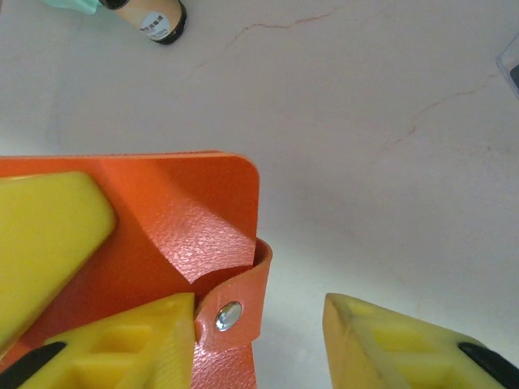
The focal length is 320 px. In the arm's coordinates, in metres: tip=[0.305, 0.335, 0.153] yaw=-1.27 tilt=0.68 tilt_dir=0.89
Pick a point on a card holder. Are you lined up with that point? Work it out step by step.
Card holder: at (186, 219)
Going straight down, the gripper lands at: (262, 308)
Gap right in the image: about -0.008 m
Gap up in the image: about 0.027 m
Image right, in the arm's axes = (cos(yaw), sin(yaw)) = (cos(-1.27), sin(-1.27)) = (0.296, -0.955)
Image up, in the arm's axes = (-sin(yaw), cos(yaw)) = (0.955, 0.296)
Move = gap right * image right + gap up * image up = -0.008 * (0.296, -0.955) + 0.027 * (0.955, 0.296) = (0.023, 0.016) m
New position = tip + move = (0.305, 0.335) + (0.023, 0.016) = (0.328, 0.351) m
Length of the move = sqrt(0.023^2 + 0.016^2) = 0.028 m
Lined up (within 0.02 m)? 0.028 >= 0.02, so no
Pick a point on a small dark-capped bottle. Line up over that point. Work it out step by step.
Small dark-capped bottle: at (158, 20)
Going straight down, the gripper lands at: (262, 308)
Gap right in the image: about -0.145 m
Gap up in the image: about 0.196 m
Image right, in the arm's axes = (cos(yaw), sin(yaw)) = (cos(-1.27), sin(-1.27)) = (0.296, -0.955)
Image up, in the arm's axes = (-sin(yaw), cos(yaw)) = (0.955, 0.296)
Move = gap right * image right + gap up * image up = -0.145 * (0.296, -0.955) + 0.196 * (0.955, 0.296) = (0.144, 0.196) m
New position = tip + move = (0.305, 0.335) + (0.144, 0.196) = (0.449, 0.531) m
Length of the move = sqrt(0.144^2 + 0.196^2) = 0.243 m
Lined up before the move (within 0.02 m)? 0.243 >= 0.02, so no
